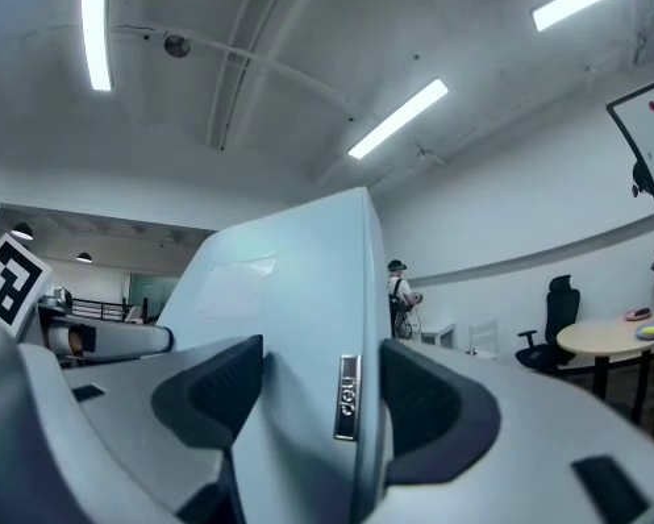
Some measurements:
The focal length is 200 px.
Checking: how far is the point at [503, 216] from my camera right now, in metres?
approx. 2.016 metres

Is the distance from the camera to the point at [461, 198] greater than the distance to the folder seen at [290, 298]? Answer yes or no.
yes

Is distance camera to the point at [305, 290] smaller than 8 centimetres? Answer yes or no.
no

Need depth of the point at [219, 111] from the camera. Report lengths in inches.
approx. 76.9 inches

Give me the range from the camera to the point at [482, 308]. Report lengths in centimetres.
approx. 230.9 centimetres

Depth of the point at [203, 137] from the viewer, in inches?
approx. 91.5 inches

